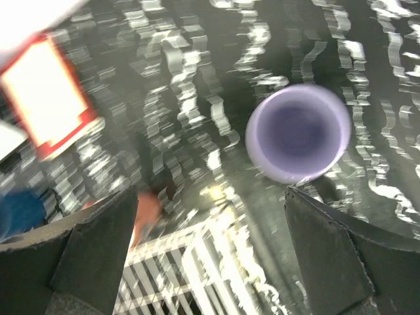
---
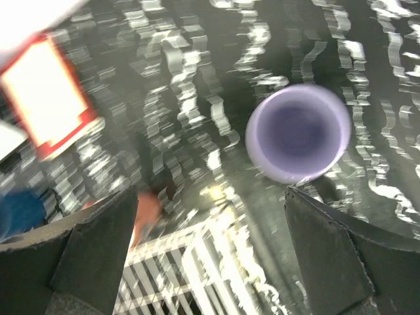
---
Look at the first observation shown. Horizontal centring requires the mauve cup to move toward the left.
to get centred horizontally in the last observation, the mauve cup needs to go left.
